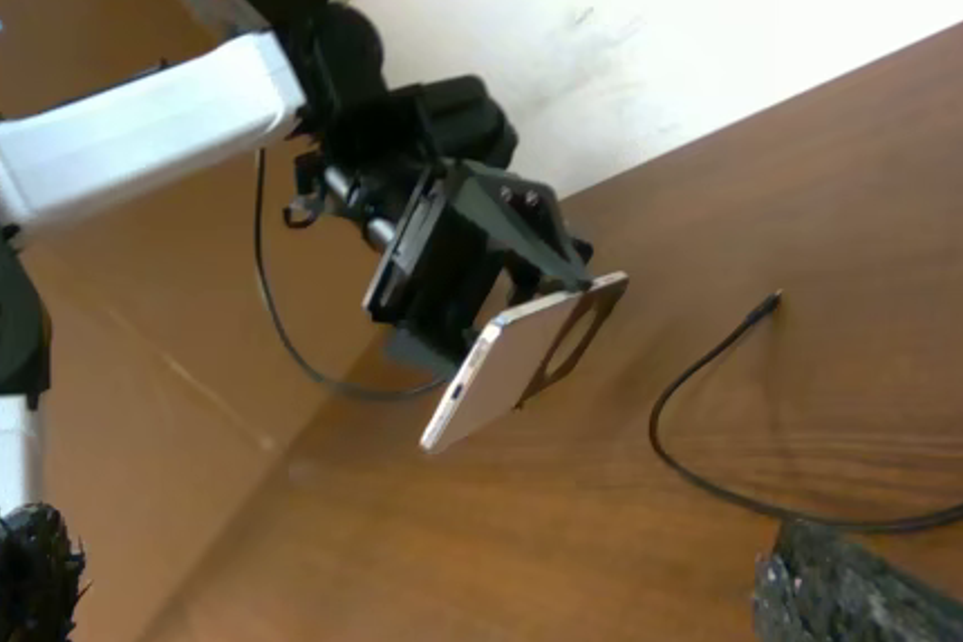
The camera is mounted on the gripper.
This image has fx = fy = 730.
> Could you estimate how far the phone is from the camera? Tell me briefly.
About 337 millimetres from the camera.
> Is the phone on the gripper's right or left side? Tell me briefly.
Easy: right.
